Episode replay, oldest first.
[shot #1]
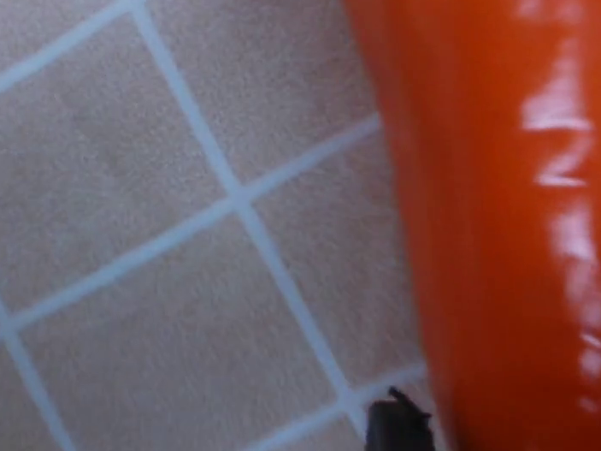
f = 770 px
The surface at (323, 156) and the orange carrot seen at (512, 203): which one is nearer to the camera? orange carrot seen at (512, 203)
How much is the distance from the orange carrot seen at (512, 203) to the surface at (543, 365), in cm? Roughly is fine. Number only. 2
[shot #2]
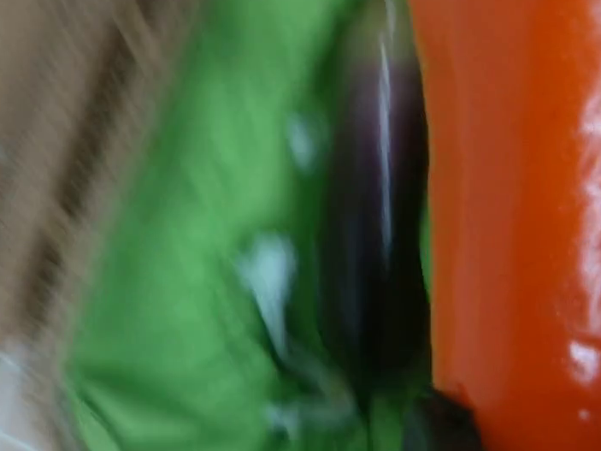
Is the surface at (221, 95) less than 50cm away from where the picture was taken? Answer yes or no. yes
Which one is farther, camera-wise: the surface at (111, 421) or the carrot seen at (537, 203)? surface at (111, 421)
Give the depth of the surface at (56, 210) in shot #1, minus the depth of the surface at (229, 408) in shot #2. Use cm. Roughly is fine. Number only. -17
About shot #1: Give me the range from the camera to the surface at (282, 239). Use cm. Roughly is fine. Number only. 13
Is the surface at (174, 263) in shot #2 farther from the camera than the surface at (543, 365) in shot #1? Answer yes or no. yes
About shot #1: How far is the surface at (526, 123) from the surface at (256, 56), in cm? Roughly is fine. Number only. 5
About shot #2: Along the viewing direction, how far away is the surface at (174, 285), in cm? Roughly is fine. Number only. 28
